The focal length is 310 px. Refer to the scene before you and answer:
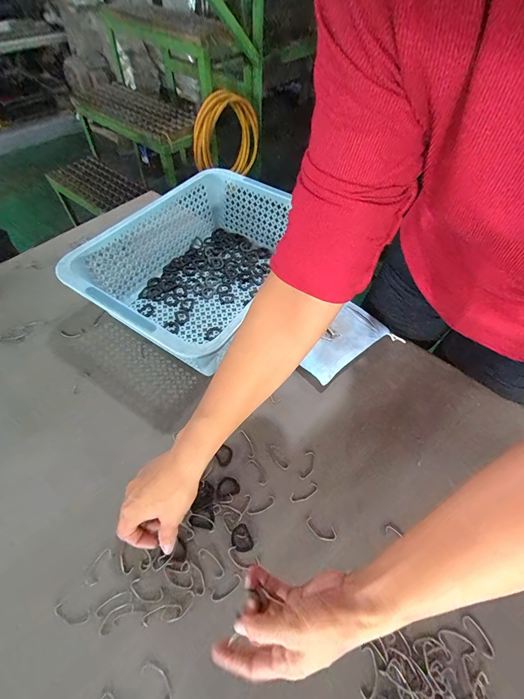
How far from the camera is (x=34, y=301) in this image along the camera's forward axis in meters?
0.62

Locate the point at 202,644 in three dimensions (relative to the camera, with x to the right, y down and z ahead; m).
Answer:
(-0.061, 0.301, 0.320)

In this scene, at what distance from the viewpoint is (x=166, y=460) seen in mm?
307

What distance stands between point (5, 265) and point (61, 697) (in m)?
0.65

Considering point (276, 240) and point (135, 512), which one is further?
point (276, 240)

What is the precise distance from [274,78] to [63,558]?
1941mm

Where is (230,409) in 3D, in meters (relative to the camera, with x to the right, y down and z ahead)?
(-0.031, 0.059, 0.307)

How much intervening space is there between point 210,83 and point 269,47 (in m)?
0.33

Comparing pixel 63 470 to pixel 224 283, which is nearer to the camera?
pixel 63 470

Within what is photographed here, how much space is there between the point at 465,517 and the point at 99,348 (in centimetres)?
53.0

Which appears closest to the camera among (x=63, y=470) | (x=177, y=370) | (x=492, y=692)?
(x=492, y=692)

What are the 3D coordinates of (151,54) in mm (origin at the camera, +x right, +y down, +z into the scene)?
(-732, -1960, 2078)

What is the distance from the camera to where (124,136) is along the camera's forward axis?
1.53 meters

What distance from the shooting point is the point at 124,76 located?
6.305ft

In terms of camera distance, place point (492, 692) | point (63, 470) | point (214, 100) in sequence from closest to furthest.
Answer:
point (492, 692)
point (63, 470)
point (214, 100)

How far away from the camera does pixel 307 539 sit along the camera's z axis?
0.37 metres

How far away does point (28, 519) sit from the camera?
1.258 feet

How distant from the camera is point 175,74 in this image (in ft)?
6.50

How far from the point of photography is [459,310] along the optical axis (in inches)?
16.11

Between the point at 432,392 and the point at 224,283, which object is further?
the point at 224,283

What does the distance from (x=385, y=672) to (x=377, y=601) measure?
13.8 centimetres

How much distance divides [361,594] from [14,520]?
0.41 m

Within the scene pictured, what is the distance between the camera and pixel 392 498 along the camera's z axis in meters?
0.41
